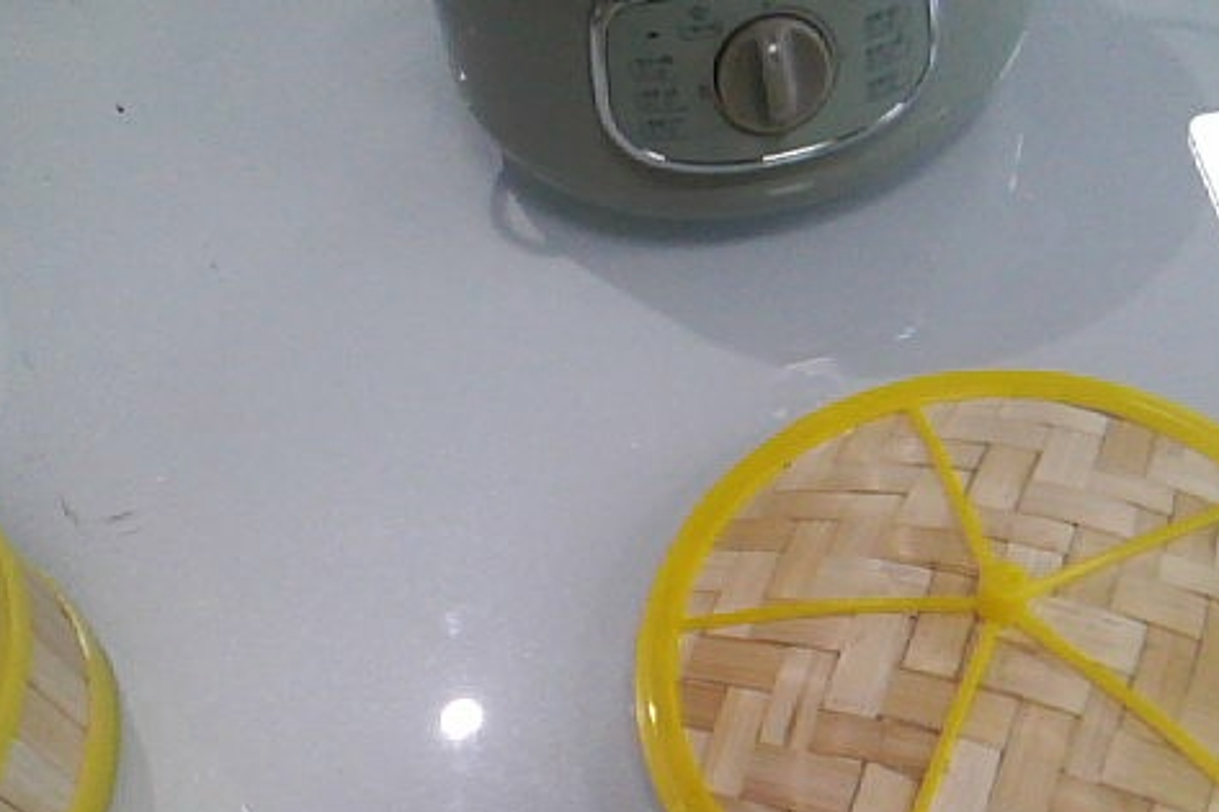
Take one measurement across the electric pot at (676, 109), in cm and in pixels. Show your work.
True size: about 19.9 cm
Edge pixels: (472, 109), (975, 109)
Apparent size = 975 - 472 = 503 px
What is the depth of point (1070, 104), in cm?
54.1
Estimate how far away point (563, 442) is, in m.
0.476
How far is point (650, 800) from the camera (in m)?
0.393
